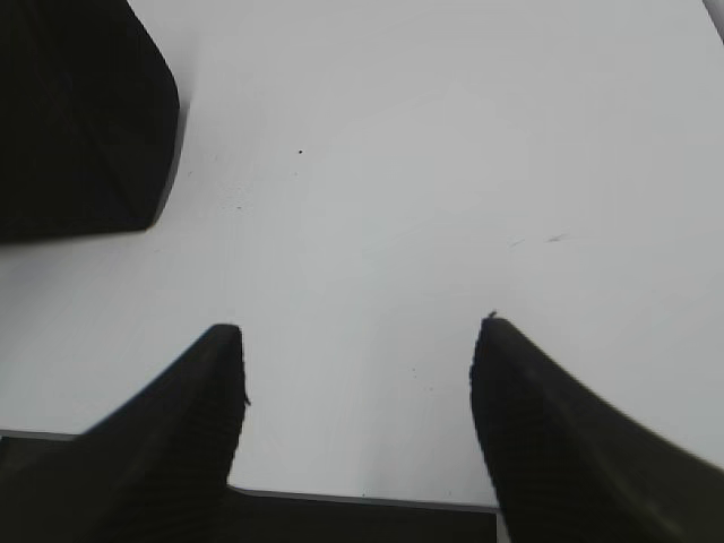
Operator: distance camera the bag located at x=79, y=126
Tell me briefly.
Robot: Close to 35 centimetres.
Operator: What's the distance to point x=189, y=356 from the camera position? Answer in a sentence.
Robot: Point x=189, y=356 sits about 10 centimetres away.
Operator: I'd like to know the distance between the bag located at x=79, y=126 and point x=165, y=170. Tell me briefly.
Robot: Close to 9 centimetres.
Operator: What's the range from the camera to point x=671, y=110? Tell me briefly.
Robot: Depth: 43 centimetres.
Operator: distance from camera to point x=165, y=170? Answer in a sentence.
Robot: Its depth is about 44 centimetres.
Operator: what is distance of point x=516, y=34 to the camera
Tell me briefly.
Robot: Approximately 50 centimetres.
